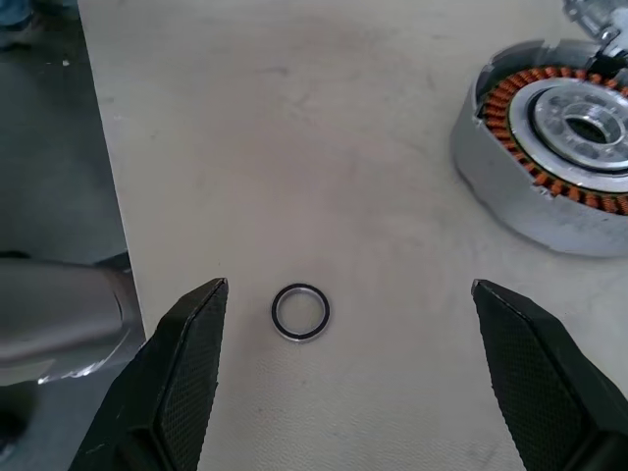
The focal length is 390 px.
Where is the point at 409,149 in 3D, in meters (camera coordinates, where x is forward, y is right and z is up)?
(0.167, 0.044, 0.036)

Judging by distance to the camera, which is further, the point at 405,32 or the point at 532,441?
the point at 405,32

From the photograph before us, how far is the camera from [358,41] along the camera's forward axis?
0.676 ft

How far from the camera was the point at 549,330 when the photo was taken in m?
0.076

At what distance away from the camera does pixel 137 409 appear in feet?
0.200

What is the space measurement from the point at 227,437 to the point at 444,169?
0.421ft

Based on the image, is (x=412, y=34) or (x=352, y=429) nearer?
(x=352, y=429)

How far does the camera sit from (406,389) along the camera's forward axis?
0.116 metres

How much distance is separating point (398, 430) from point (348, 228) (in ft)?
0.228

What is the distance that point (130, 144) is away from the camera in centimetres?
16.6

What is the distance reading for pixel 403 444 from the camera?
0.355 feet

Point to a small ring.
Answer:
(301,312)

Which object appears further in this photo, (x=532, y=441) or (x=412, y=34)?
(x=412, y=34)

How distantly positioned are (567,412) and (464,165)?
0.347 ft

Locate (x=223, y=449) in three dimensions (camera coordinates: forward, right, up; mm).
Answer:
(106, -23, -60)

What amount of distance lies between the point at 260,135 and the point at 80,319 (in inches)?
9.36

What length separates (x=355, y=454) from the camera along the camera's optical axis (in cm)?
10.7

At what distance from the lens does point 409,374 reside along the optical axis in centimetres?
11.8
